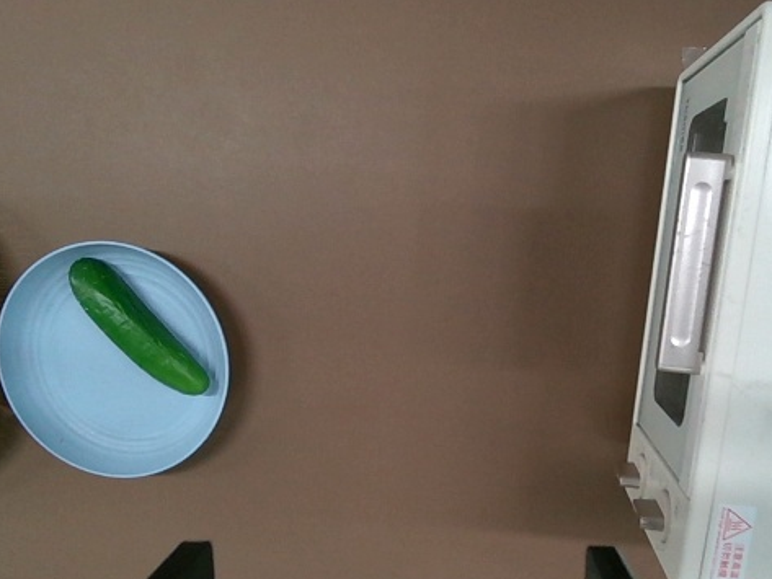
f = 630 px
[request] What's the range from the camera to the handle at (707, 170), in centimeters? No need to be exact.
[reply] Around 37 cm.
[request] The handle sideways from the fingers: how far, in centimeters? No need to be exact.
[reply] 16 cm right.
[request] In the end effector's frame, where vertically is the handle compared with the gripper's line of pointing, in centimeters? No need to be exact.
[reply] 12 cm up.
